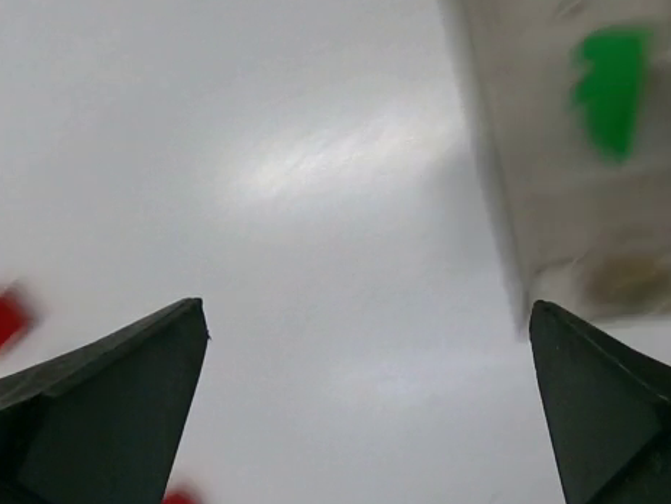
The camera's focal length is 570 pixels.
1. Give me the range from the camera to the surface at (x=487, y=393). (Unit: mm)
Around 285 millimeters.
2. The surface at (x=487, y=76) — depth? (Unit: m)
0.242 meters or so.
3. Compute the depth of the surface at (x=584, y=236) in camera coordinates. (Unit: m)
I'd say 0.245 meters.
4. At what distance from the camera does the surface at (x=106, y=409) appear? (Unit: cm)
Estimated at 10.3 centimeters.
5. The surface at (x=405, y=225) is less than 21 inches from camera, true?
yes
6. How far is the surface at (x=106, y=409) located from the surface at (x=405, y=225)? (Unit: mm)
194 millimeters
